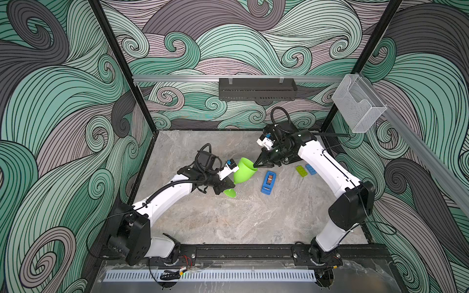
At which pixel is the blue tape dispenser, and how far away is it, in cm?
(269, 181), 93.6 cm
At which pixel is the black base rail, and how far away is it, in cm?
(181, 253), 75.0 cm
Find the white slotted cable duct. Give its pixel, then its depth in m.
(250, 275), 0.711 m
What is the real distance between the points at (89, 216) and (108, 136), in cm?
34.4
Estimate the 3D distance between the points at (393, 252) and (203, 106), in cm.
117.7
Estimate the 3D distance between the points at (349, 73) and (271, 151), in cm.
68.9
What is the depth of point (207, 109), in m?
1.162
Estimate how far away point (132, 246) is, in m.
0.409
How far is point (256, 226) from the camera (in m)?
0.830
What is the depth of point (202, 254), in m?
0.765
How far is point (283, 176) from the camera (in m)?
1.004
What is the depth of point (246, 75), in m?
0.975
